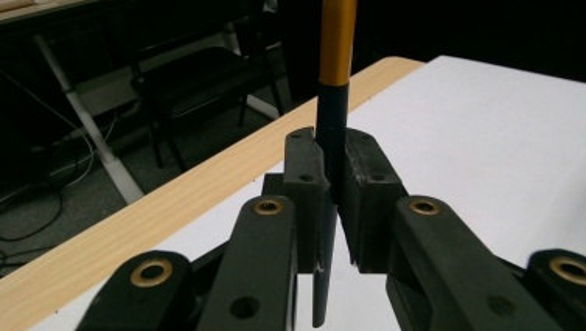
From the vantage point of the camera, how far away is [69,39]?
4.470 feet

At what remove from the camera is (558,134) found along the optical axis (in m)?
0.355

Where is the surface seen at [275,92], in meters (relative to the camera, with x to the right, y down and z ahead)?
(-0.063, -0.274, 1.263)

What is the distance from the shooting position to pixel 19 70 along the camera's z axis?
133.4 centimetres

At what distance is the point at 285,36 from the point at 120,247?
1.368m

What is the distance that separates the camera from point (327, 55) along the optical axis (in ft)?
0.246

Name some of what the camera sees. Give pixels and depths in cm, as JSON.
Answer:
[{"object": "black-and-gold pen", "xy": [338, 41], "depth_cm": 7.2}]

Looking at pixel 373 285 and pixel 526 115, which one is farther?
pixel 526 115

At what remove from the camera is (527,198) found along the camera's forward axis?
295 mm

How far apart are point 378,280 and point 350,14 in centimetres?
22.6

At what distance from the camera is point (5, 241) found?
1.314 m

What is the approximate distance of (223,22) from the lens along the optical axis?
1032 mm

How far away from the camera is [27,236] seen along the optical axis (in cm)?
131.8

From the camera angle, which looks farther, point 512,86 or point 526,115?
point 512,86

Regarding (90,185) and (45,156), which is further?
(45,156)

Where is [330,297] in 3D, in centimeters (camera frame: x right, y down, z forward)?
(2.8, 9.8, 25.0)

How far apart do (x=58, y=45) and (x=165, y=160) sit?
0.596 metres

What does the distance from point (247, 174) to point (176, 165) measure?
121.8 cm
